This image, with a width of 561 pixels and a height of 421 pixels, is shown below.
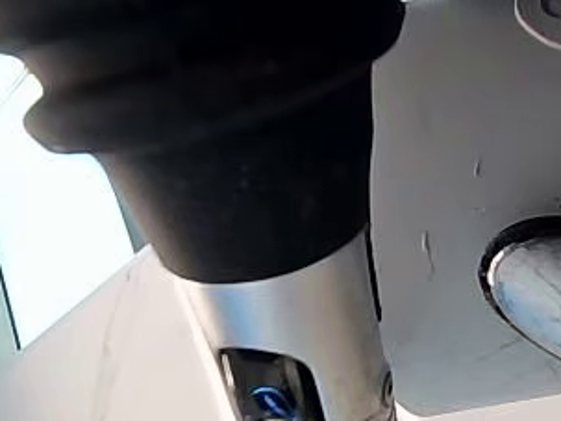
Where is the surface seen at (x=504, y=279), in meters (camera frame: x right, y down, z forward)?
(0.032, 0.010, 0.075)

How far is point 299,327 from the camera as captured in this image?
0.228ft

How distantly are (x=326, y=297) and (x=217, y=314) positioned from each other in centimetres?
1.4

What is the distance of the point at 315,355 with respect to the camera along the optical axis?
70 millimetres

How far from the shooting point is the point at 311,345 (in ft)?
0.228

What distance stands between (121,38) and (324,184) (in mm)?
25

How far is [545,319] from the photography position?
71mm

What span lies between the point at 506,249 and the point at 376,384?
0.027m

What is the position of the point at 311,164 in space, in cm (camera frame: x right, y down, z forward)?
(0.4, -0.5, 6.2)

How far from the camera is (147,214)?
0.067 meters

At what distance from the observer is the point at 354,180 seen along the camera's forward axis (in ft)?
0.215

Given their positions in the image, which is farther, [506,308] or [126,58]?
[506,308]

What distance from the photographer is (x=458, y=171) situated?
0.278ft

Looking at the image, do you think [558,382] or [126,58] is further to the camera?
[558,382]

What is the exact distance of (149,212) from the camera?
0.066 meters

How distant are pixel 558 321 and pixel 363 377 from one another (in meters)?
0.027

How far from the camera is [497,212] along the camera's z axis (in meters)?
0.083

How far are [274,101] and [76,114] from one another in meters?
0.019

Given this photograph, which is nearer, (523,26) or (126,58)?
(126,58)

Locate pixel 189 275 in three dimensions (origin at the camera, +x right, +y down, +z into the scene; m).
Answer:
(-0.011, 0.008, 0.070)

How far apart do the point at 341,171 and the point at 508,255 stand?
0.098 ft
